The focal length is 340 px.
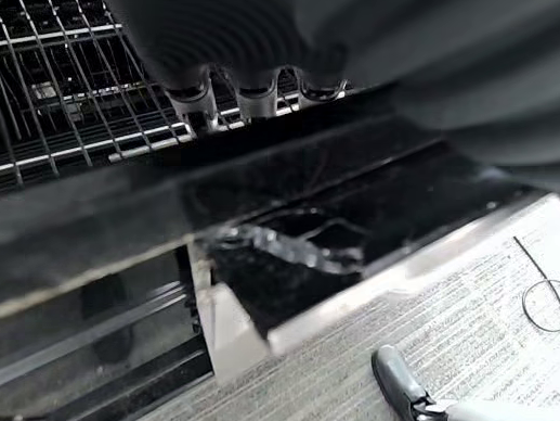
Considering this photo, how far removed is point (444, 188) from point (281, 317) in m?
0.057

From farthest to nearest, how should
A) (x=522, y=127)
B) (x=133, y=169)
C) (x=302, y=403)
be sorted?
(x=302, y=403) → (x=133, y=169) → (x=522, y=127)

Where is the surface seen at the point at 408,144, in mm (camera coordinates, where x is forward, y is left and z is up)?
(90, -34, 17)

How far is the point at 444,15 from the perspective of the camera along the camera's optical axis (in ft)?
0.188

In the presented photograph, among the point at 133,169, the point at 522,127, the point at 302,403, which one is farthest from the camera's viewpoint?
the point at 302,403

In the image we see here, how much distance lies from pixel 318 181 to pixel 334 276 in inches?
0.93

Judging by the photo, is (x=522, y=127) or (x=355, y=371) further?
(x=355, y=371)

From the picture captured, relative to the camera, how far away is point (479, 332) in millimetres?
703

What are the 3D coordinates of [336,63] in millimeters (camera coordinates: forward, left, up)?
(79, -13, 33)

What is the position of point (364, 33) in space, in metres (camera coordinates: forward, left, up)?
(0.068, -0.016, 0.034)

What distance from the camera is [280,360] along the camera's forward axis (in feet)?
2.032

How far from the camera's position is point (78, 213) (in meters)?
0.078

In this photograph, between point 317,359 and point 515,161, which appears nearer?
point 515,161

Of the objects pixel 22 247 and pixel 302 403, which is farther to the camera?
pixel 302 403

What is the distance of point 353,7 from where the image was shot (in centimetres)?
6.5

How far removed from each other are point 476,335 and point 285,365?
1.425 feet

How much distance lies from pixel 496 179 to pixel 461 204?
19 mm

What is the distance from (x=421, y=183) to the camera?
90mm

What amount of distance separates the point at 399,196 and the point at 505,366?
81.7 centimetres

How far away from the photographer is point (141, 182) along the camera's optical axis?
80 millimetres

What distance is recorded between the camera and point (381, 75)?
0.072m

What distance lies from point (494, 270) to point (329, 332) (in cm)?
46.3

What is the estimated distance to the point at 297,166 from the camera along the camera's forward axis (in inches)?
3.29
